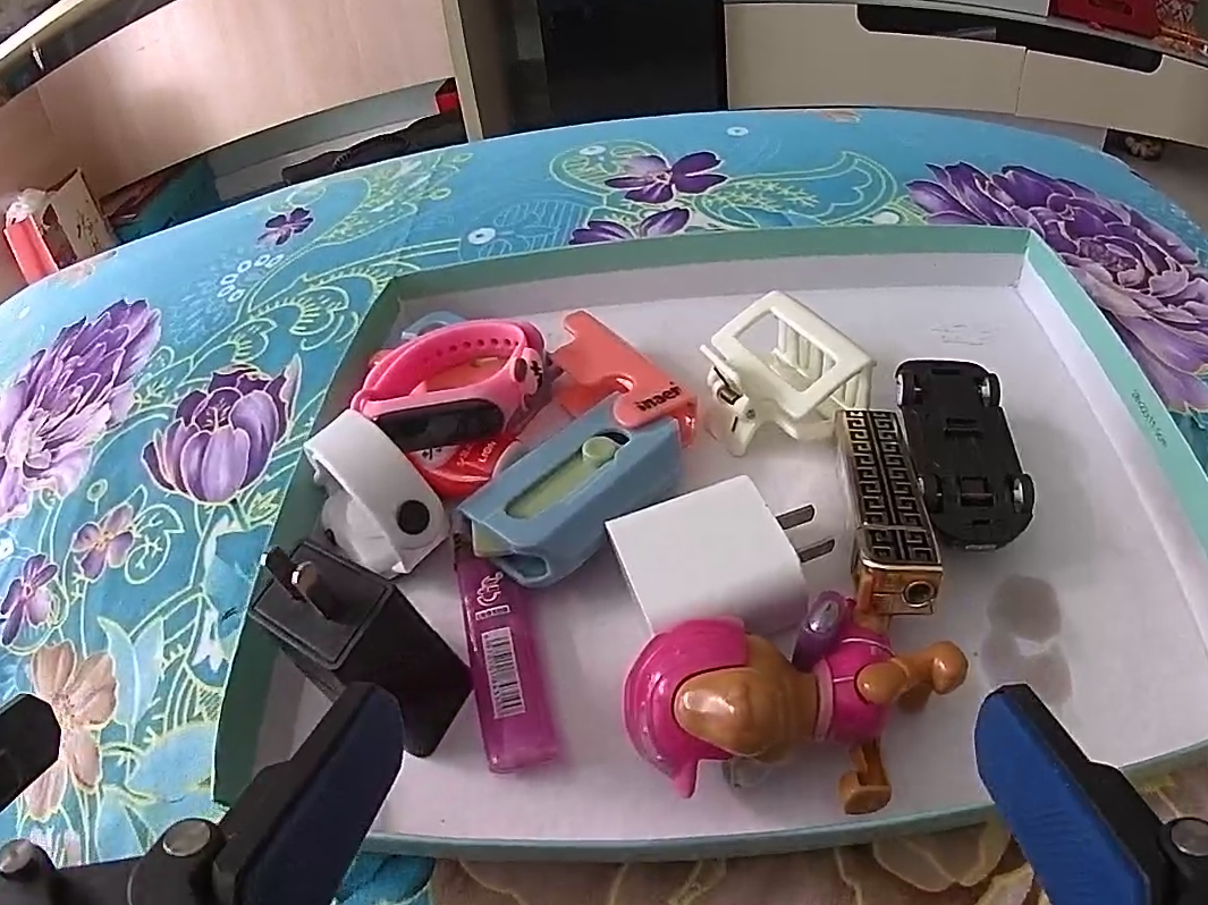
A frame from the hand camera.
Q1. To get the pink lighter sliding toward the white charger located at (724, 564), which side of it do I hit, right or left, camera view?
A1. Left.

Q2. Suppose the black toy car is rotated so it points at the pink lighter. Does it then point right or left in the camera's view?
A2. Left.

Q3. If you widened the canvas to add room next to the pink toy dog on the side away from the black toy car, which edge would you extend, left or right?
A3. Left.

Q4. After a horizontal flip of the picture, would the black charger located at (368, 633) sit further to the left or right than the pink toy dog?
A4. Right.

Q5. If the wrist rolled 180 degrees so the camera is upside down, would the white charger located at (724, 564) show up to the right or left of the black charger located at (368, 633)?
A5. Left.

